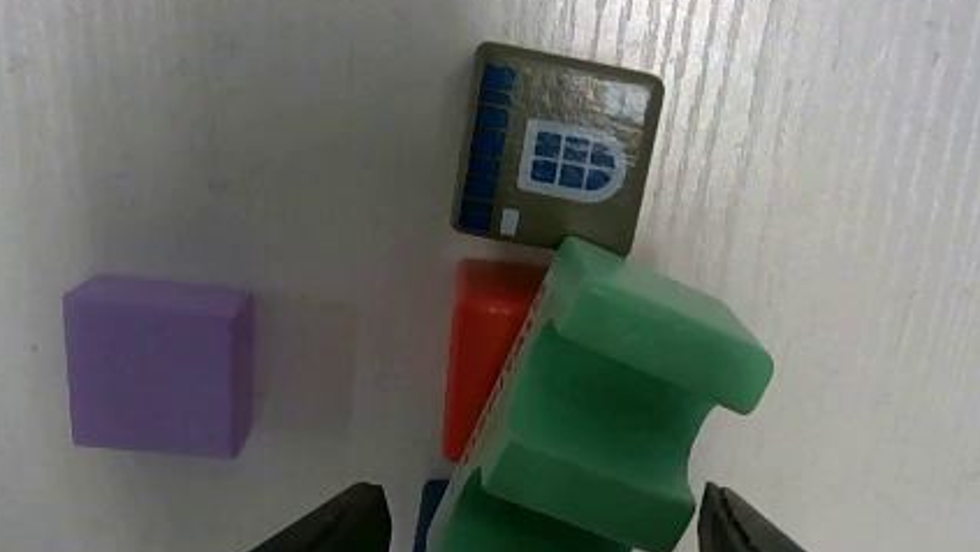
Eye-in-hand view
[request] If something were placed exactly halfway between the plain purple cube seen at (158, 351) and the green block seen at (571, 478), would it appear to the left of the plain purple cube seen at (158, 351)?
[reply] no
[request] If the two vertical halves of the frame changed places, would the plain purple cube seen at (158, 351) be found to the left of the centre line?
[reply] no
